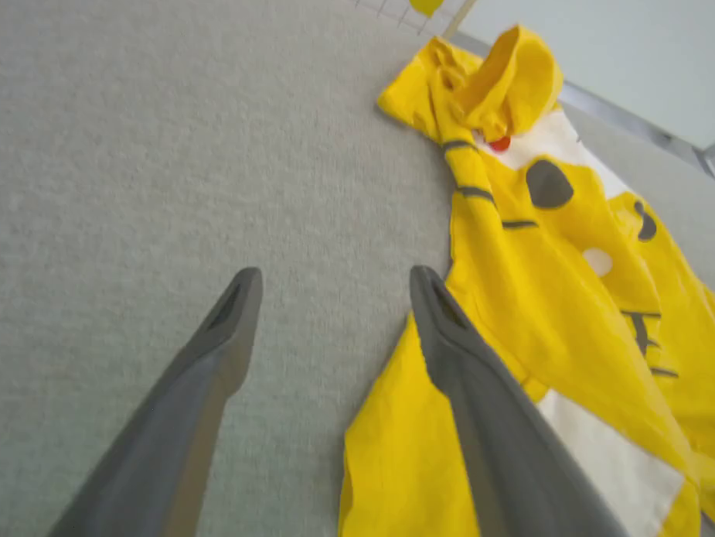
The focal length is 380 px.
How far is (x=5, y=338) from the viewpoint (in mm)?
110

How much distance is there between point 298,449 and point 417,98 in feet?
0.671

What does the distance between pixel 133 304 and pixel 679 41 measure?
4.708 ft

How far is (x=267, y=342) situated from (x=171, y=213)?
6.6cm

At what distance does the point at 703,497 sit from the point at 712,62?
1376mm

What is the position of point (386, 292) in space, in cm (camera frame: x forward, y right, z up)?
(18.0, 1.4, -1.1)

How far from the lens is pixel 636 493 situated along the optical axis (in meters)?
0.157

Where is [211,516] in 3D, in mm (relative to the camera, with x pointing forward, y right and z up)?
(122, -48, -82)

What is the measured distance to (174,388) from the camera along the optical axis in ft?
0.228

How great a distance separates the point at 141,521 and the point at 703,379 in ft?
1.013

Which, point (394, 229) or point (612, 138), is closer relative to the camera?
point (394, 229)

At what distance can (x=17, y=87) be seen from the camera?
13.9 cm

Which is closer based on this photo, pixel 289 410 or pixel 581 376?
pixel 289 410

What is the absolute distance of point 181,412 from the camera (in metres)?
0.066

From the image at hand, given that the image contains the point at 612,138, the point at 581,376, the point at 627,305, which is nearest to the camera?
the point at 581,376

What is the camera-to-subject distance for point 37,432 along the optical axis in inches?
4.20

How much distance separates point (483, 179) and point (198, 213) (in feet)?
0.493

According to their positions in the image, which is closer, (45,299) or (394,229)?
(45,299)

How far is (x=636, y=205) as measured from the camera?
0.280m

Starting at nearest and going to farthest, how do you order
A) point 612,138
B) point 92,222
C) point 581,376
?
1. point 92,222
2. point 581,376
3. point 612,138

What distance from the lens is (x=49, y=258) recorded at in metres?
0.123

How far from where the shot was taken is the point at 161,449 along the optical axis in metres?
0.060

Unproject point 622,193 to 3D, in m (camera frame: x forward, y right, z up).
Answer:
(0.289, 0.196, 0.056)
